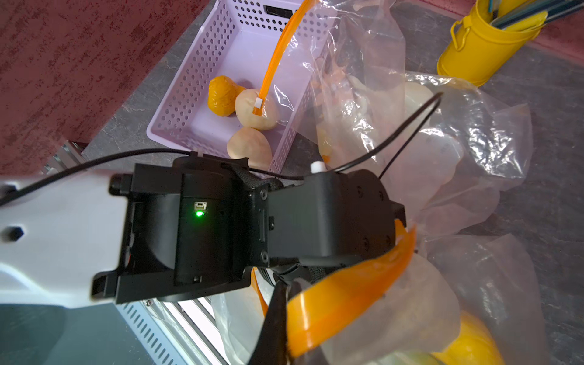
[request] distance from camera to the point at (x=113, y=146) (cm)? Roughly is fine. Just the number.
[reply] 47
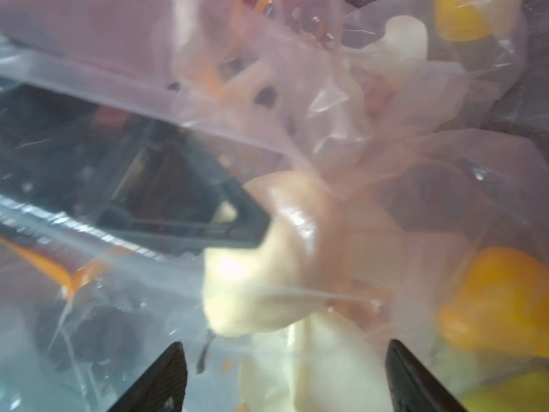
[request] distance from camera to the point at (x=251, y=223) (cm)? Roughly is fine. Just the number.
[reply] 13
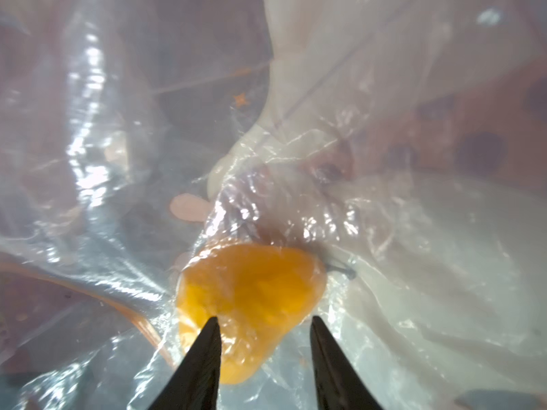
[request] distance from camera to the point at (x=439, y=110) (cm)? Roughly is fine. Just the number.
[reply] 11
